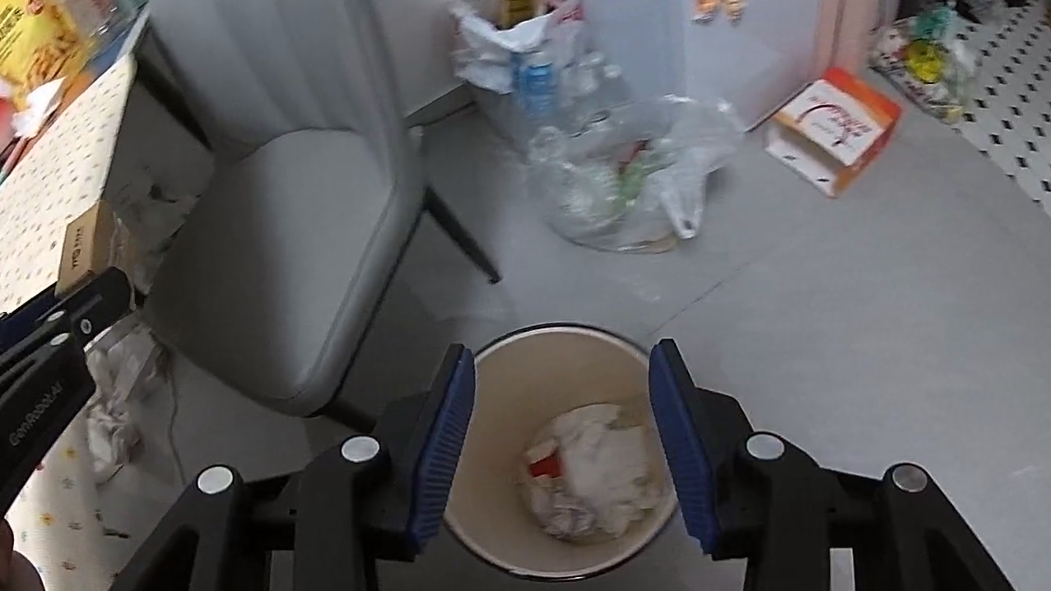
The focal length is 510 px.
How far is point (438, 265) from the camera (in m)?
1.087
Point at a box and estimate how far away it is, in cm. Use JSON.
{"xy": [835, 124], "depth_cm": 95.1}
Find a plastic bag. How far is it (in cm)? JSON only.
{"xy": [620, 183], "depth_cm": 91.6}
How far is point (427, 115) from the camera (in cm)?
133.6
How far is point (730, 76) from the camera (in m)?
0.916
